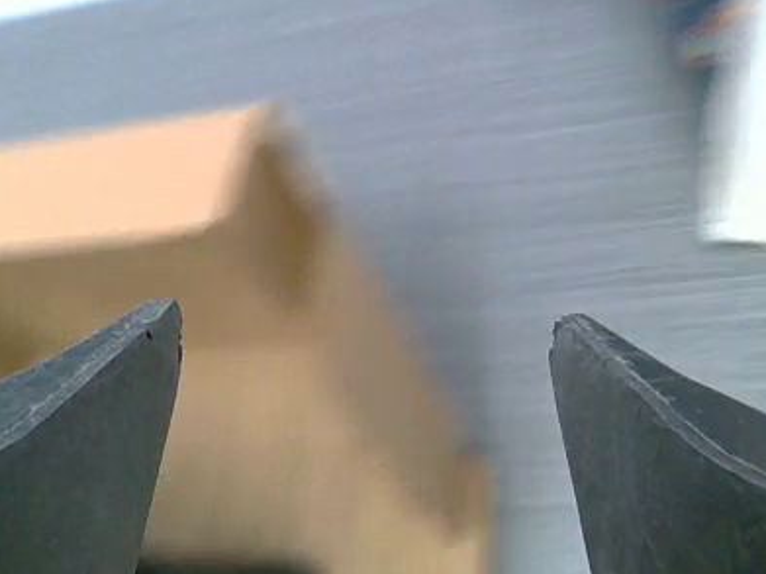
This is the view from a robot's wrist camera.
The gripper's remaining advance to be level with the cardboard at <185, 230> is 8 cm.
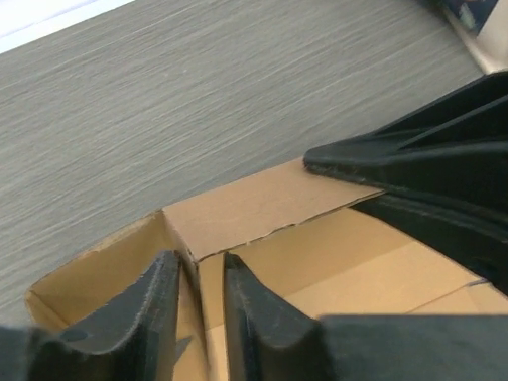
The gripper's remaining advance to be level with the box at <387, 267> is 11 cm.
